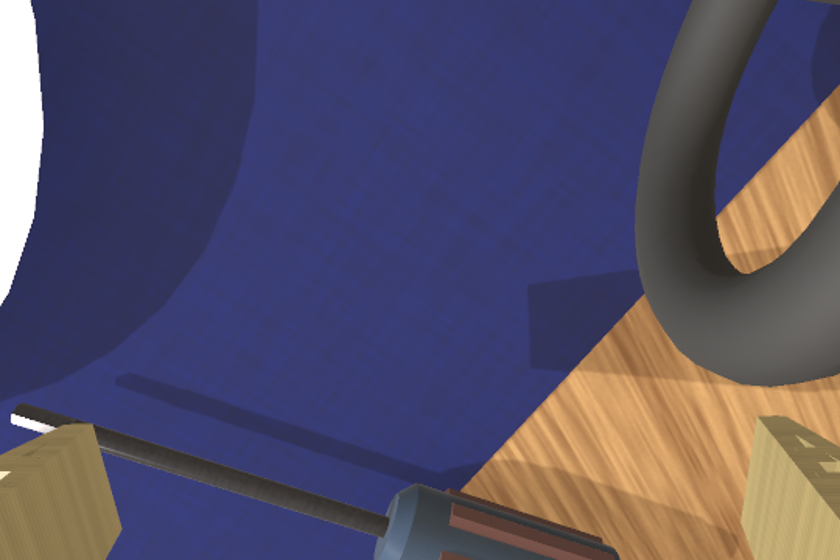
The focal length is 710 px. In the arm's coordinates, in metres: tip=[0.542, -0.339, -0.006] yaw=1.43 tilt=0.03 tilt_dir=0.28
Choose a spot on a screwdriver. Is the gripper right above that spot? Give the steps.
Screwdriver: pixel (405, 526)
Spot straight below the gripper: (444, 324)
Gap right in the image ≈ -0.007 m
Gap up in the image ≈ -0.034 m
Image right, in the arm's axes = (cos(yaw), sin(yaw)) = (cos(1.43), sin(1.43)) = (0.140, 0.990)
Image up, in the arm's axes = (-sin(yaw), cos(yaw)) = (-0.990, 0.140)
Move = gap right · image right + gap up · image up = -0.007 · (0.140, 0.990) + (-0.034) · (-0.990, 0.140) = (0.033, -0.012) m
Goal = tip + move = (0.542, -0.339) + (0.033, -0.012) = (0.575, -0.351) m
Distance to move = √(0.033² + (-0.012)²) = 0.035 m
Lined up (within 0.02 m)? 0.035 ≥ 0.02, so no
